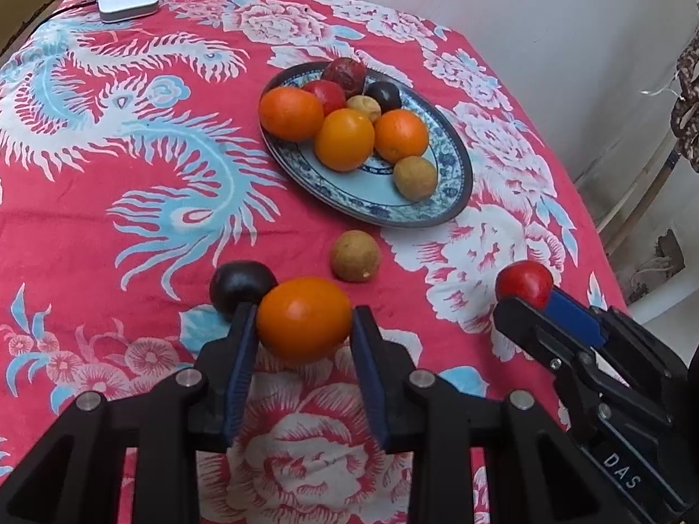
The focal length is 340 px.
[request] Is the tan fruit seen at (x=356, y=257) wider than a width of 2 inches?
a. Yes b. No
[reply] b
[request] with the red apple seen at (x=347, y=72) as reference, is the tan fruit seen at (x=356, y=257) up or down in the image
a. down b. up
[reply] a
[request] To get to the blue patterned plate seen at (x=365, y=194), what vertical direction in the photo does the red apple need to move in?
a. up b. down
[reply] b
